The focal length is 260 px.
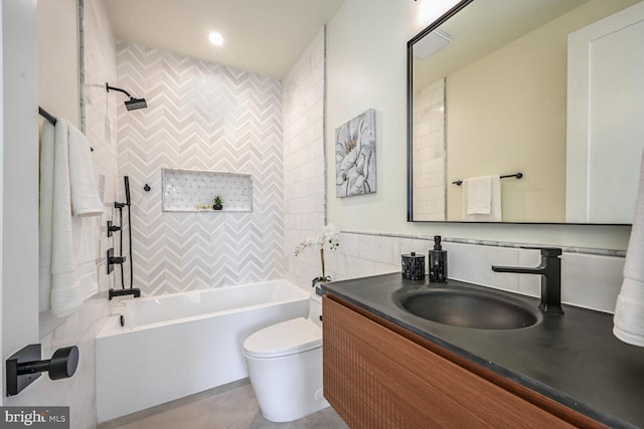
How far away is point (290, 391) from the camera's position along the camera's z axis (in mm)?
1581

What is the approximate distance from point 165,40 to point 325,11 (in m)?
1.47

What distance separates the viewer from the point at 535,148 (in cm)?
95

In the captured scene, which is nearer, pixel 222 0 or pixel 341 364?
pixel 341 364

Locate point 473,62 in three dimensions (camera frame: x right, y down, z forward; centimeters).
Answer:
(67, -67, 117)

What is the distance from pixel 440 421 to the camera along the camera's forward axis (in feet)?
1.97

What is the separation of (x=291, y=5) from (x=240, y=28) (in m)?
0.51

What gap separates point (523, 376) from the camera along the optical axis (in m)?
0.48

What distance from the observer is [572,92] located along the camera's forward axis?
85cm

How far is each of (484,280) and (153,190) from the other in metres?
2.74

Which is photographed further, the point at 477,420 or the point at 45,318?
the point at 45,318

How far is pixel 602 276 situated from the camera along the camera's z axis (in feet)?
2.56

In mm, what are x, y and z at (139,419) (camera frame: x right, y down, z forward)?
(-1149, 1291, 1654)

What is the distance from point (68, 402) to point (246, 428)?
2.96 ft

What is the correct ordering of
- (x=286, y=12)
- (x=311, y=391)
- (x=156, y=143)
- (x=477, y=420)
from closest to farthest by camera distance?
(x=477, y=420) < (x=311, y=391) < (x=286, y=12) < (x=156, y=143)

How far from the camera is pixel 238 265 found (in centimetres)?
287

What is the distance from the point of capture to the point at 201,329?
1924 mm

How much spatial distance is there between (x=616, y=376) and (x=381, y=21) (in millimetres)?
1875

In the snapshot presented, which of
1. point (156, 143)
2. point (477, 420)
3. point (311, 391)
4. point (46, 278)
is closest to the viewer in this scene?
point (477, 420)

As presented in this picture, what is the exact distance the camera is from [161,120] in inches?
99.7

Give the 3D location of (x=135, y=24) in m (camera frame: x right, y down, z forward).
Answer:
(-1.53, -1.56, 2.16)

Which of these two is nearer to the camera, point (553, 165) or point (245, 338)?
point (553, 165)

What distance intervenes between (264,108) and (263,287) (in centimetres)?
203
